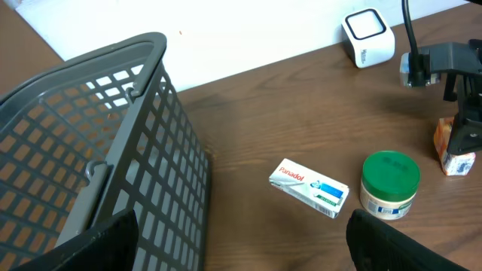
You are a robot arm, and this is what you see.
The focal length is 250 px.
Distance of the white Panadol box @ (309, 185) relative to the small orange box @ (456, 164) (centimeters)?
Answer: Roughly 20.7 centimeters.
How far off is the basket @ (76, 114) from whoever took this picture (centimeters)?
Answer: Roughly 43.8 centimeters.
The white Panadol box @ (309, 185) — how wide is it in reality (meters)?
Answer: Roughly 0.053 meters.
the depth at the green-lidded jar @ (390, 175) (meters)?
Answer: Roughly 0.308 meters.
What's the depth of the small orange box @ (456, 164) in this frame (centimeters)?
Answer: Roughly 34.4 centimeters.
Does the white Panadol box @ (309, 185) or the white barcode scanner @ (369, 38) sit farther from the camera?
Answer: The white barcode scanner.
